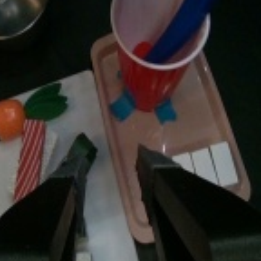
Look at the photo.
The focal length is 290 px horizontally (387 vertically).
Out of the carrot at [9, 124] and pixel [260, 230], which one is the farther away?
The carrot at [9, 124].
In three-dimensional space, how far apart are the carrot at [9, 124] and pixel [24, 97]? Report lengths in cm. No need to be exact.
Approx. 5 cm.
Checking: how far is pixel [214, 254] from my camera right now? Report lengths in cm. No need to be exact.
Approx. 7 cm.
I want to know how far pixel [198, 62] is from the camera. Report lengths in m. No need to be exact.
Approx. 0.39 m.
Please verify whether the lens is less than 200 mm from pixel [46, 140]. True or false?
False.
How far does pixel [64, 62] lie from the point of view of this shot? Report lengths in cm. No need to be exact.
Approx. 38 cm.
